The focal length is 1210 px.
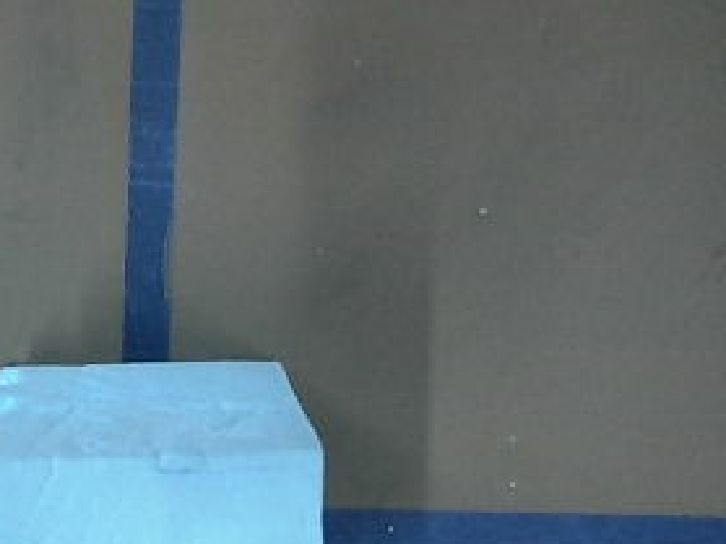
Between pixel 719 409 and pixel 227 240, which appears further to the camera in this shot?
pixel 719 409

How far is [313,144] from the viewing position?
255mm

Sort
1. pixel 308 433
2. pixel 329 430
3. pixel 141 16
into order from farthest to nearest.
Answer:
1. pixel 329 430
2. pixel 141 16
3. pixel 308 433

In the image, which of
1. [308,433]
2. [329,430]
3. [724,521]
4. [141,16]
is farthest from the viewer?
[724,521]

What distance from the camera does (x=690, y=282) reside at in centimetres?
27.7

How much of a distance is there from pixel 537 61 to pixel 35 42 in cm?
10.5

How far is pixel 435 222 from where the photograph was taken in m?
0.26

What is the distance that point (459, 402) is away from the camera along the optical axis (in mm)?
272

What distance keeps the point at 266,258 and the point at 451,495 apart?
6.8 centimetres

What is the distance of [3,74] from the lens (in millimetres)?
240

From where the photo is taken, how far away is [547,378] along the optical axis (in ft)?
0.90

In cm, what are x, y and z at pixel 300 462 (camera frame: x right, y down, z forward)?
(-1.1, 3.2, 20.7)

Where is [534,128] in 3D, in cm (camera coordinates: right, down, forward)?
(3.6, -3.0, 26.3)

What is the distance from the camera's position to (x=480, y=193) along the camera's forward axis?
26.4cm

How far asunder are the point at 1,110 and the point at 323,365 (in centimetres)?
8.8

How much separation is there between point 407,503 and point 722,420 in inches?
2.86

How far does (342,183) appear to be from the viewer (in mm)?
258

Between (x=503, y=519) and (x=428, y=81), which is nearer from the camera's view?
(x=428, y=81)

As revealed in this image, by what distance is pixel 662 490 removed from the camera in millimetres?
285

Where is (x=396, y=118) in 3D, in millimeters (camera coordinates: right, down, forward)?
(7, -32, 257)

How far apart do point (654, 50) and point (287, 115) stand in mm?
78

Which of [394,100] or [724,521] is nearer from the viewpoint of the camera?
[394,100]

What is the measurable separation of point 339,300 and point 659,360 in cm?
7.3
